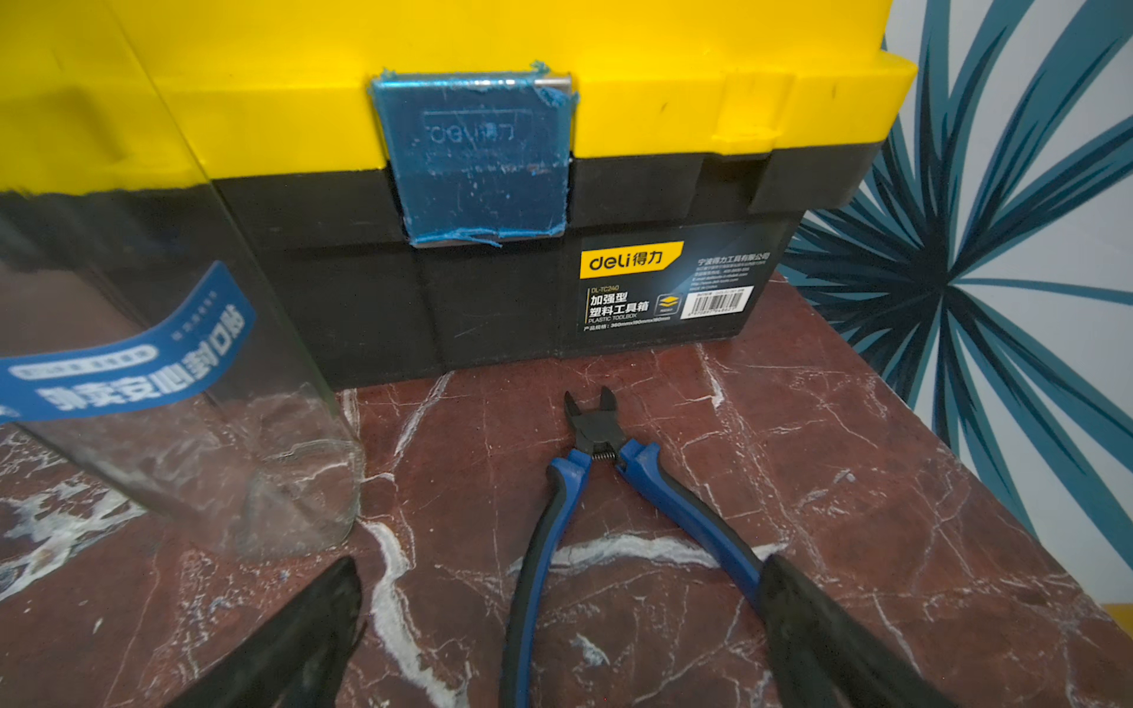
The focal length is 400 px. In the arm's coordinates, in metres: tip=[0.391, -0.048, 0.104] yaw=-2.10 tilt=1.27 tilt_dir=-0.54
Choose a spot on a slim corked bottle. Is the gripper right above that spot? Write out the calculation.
Slim corked bottle: pixel (275, 479)
Going straight down, the gripper lands at: (551, 663)
Gap right in the image ≈ -0.099 m
Gap up in the image ≈ 0.037 m
Image right, in the arm's axes = (cos(yaw), sin(yaw)) = (cos(-2.10), sin(-2.10)) = (-0.505, -0.863)
Image up, in the arm's axes = (-sin(yaw), cos(yaw)) = (0.863, -0.505)
Move = gap right × image right + gap up × image up = -0.099 × (-0.505, -0.863) + 0.037 × (0.863, -0.505) = (0.082, 0.067) m
Goal = tip + move = (0.391, -0.048) + (0.082, 0.067) = (0.473, 0.019) m
Distance to move = √(0.082² + 0.067²) = 0.106 m
Lined up (within 0.02 m)? 0.106 ≥ 0.02, so no
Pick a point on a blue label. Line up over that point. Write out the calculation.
Blue label: pixel (122, 367)
Going straight down, the gripper lands at: (551, 663)
Gap right in the image ≈ -0.103 m
Gap up in the image ≈ 0.029 m
Image right, in the arm's axes = (cos(yaw), sin(yaw)) = (cos(-2.10), sin(-2.10)) = (-0.505, -0.863)
Image up, in the arm's axes = (-sin(yaw), cos(yaw)) = (0.863, -0.505)
Move = gap right × image right + gap up × image up = -0.103 × (-0.505, -0.863) + 0.029 × (0.863, -0.505) = (0.077, 0.074) m
Goal = tip + move = (0.391, -0.048) + (0.077, 0.074) = (0.468, 0.026) m
Distance to move = √(0.077² + 0.074²) = 0.107 m
Lined up before the move (within 0.02 m)? 0.107 ≥ 0.02, so no
